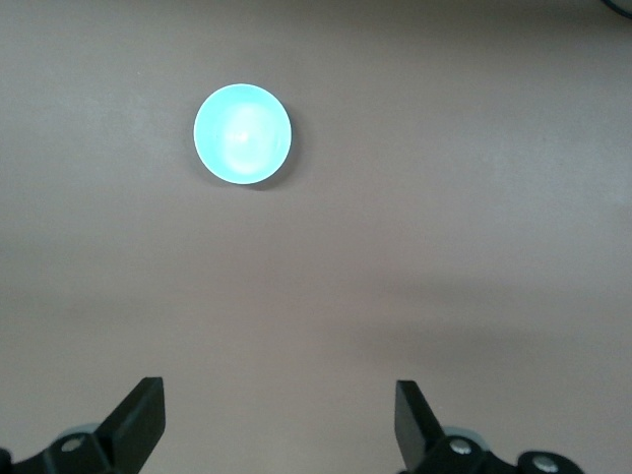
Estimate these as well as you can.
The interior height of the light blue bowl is 3 cm.
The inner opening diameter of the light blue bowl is 11 cm.
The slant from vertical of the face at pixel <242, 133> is 86 deg.
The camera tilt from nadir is 7 deg.
